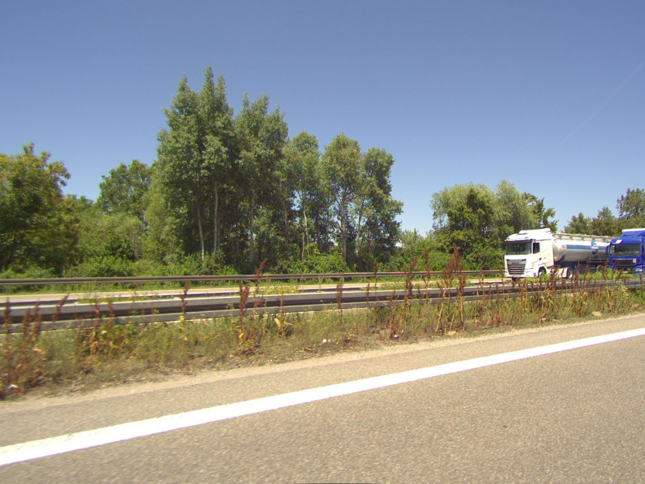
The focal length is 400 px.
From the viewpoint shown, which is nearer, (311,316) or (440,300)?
(311,316)

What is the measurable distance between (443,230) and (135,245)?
34829 millimetres

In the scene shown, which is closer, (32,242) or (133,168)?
(32,242)

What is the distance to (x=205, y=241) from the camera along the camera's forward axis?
29.5 m

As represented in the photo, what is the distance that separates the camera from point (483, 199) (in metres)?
42.0

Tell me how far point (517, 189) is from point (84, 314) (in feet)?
153

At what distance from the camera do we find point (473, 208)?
45.4 m

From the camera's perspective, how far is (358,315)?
288 inches

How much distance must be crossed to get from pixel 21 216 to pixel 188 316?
2390 cm

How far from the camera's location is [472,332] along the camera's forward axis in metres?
7.30

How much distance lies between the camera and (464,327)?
7.66 metres

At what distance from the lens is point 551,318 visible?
8873mm

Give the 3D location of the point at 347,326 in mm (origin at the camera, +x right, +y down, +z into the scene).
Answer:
(398, 1268, 6160)

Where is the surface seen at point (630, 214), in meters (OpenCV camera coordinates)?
(48.84, -4.16, 60.89)

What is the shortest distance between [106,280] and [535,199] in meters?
46.8

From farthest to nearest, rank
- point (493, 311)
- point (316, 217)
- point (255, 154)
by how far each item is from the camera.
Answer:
point (316, 217) > point (255, 154) > point (493, 311)

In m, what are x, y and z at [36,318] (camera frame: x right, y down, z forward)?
(-3.37, 0.87, 4.82)

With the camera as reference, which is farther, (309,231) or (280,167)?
(309,231)

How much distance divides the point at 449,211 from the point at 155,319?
39903 mm

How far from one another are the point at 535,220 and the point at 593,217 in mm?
15865

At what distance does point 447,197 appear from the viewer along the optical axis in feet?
144

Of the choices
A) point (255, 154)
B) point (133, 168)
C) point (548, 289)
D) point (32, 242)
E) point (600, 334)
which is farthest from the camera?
point (133, 168)

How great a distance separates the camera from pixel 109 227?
51.8 meters
